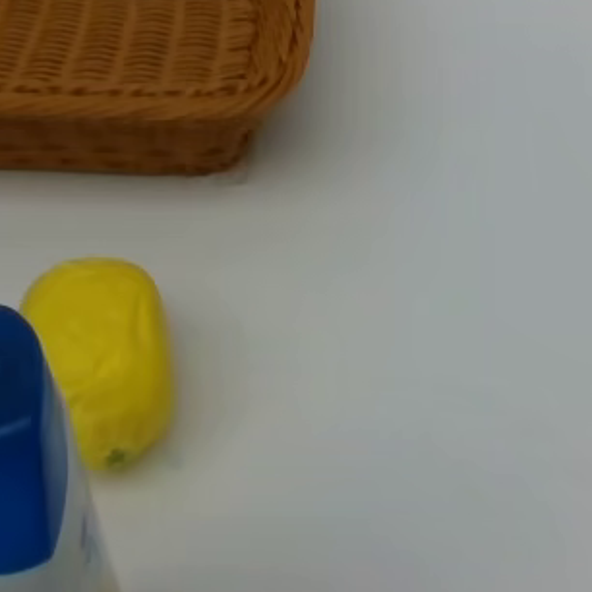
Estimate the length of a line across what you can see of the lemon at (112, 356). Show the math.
Actual size ≈ 7.6 cm
Edges: (74, 262), (148, 445)
Size in the image = sqrt((148 - 74)^2 + (445 - 262)^2) = 197 px
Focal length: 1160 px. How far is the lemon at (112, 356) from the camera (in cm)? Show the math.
Distance from the camera = focal length * actual size / size in the image = 1160 * 7.6 / 197 = 44.8 cm
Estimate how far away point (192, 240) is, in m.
0.528
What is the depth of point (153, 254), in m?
0.522
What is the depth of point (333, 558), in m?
0.414
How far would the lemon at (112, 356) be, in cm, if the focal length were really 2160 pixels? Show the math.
Distance from the camera = focal length * actual size / size in the image = 2160 * 7.6 / 197 = 83.3 cm
